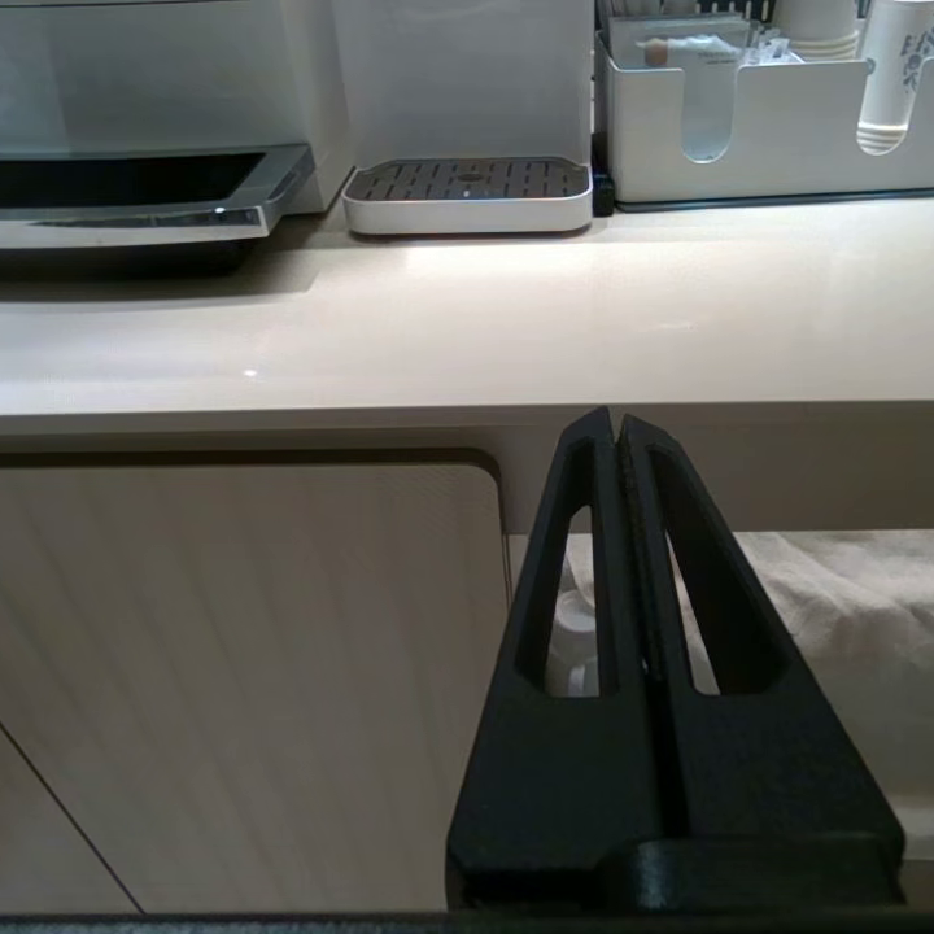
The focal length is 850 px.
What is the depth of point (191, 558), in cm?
52.8
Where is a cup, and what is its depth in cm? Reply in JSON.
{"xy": [902, 53], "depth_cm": 62.6}
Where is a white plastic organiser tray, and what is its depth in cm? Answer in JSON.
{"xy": [793, 153], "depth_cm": 65.6}
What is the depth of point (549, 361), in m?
0.496
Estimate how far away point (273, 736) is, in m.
0.655
